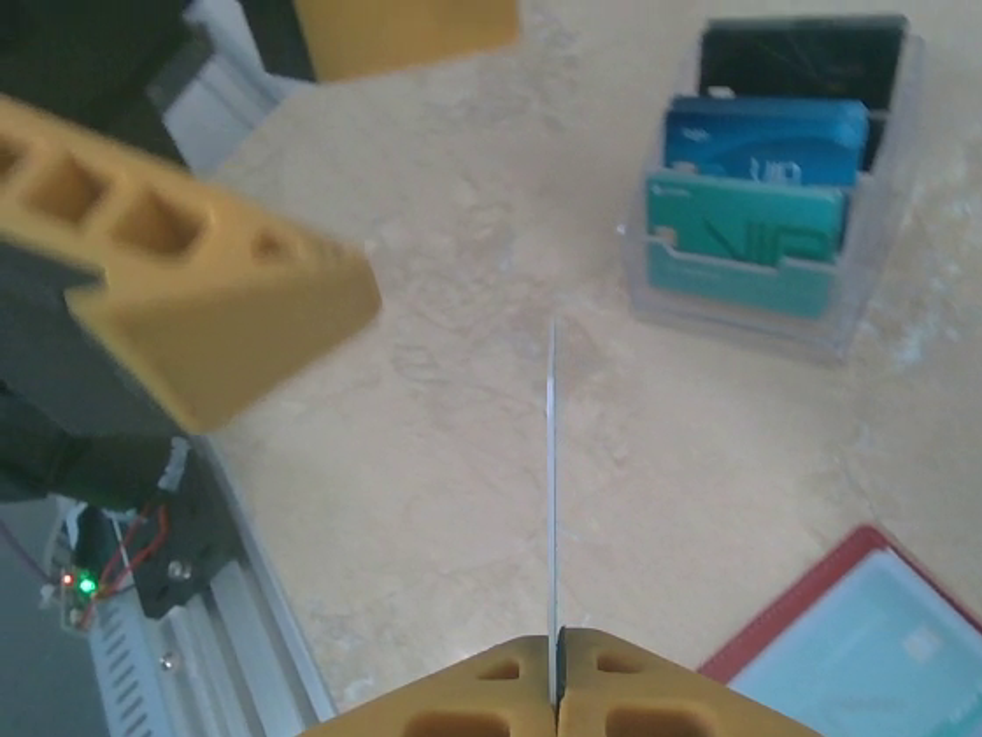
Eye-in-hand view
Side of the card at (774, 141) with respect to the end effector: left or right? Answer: Right.
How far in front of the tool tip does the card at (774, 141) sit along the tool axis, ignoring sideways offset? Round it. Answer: 10 in.
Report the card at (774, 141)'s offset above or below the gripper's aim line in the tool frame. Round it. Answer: 2 in up.
